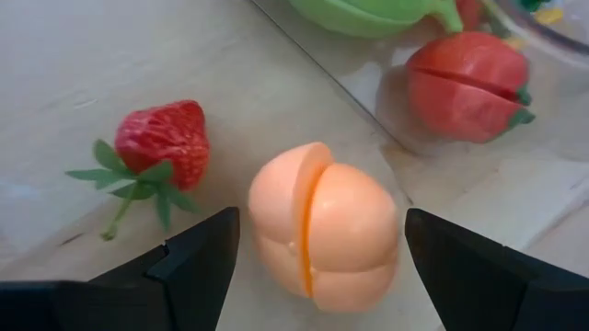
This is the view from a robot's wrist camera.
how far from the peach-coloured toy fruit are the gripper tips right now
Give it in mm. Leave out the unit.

19

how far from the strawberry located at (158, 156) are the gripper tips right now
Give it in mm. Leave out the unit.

60

